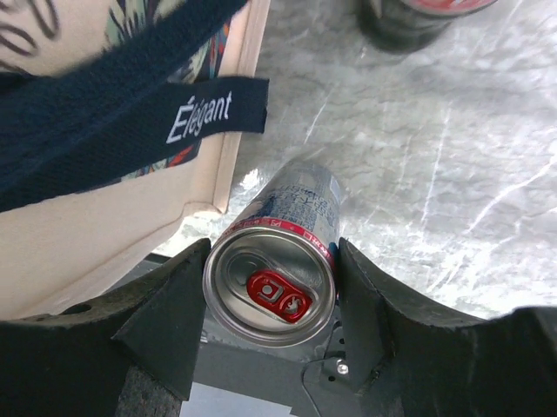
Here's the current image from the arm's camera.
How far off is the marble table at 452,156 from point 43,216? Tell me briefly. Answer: The actual distance between point 43,216 and the marble table at 452,156 is close to 24.2 centimetres.
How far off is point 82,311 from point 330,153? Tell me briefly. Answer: The actual distance between point 330,153 and point 82,311 is close to 20.6 centimetres.
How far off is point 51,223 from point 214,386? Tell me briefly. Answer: The actual distance between point 214,386 and point 51,223 is close to 26.8 centimetres.
